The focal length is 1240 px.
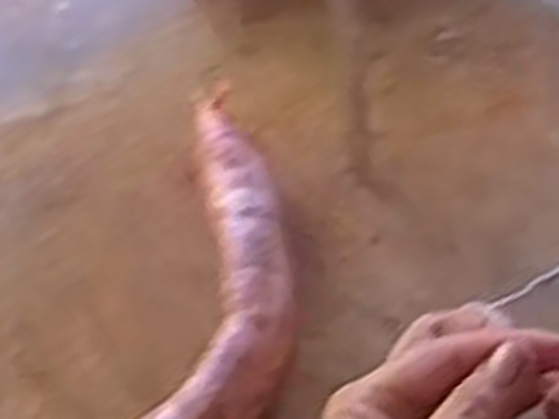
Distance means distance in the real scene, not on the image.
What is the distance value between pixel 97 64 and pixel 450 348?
0.272 m

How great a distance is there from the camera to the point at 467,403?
40.8 cm

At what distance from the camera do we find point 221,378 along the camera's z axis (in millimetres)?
477

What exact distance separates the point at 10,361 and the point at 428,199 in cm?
19.0

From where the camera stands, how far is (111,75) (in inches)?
24.27

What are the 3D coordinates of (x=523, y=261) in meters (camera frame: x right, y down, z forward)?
(0.105, 0.022, 0.524)

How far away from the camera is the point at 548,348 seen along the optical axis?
415 millimetres

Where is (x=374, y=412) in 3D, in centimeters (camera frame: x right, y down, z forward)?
(3.2, 6.9, 41.7)

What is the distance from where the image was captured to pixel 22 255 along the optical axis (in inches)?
21.91

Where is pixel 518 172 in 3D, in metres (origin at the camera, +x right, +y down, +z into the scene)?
(0.109, -0.017, 0.556)

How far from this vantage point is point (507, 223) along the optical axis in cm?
53.9

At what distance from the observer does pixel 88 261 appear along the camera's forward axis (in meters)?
0.550

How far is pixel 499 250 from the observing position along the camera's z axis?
531 millimetres

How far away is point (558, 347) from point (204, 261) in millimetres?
177

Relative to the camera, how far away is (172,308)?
0.529m
